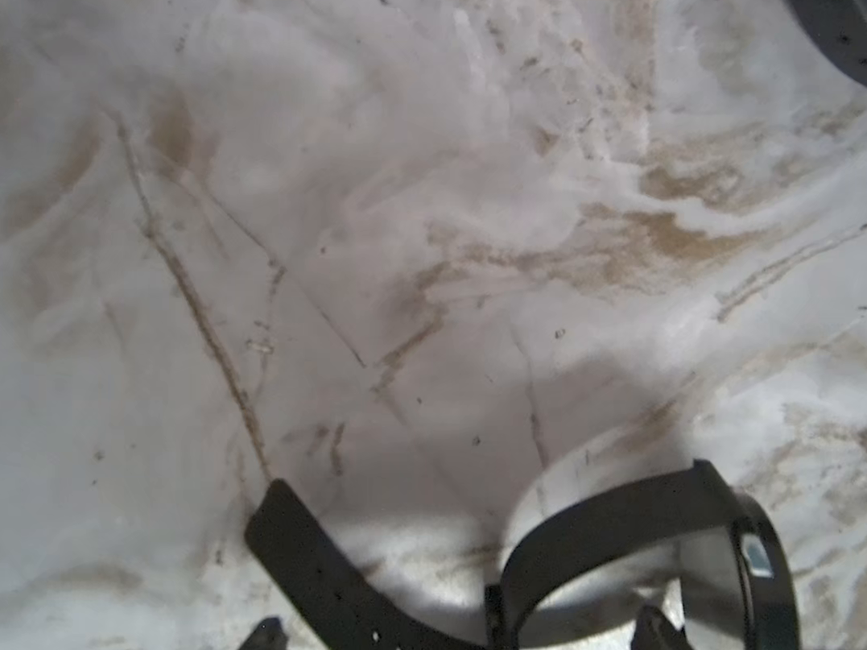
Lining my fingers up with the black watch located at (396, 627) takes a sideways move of 12 millimetres to the left.
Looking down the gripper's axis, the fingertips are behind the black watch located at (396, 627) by 17 millimetres.
